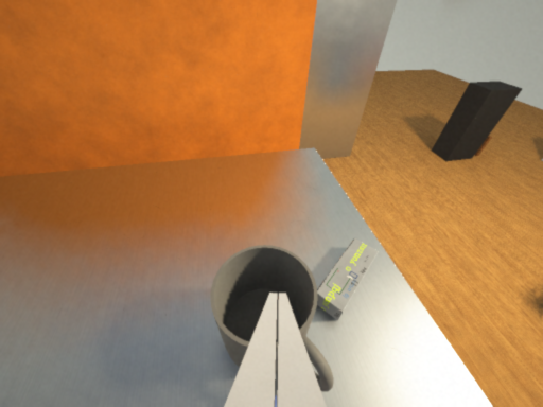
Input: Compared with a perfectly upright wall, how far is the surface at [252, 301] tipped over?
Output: 90°.
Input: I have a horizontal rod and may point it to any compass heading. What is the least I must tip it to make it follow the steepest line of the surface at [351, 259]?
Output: 0°.
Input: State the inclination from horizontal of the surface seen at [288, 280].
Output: 90°.
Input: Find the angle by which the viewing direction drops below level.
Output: 43°.
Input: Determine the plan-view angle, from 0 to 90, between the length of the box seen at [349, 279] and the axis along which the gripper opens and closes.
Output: 52°.
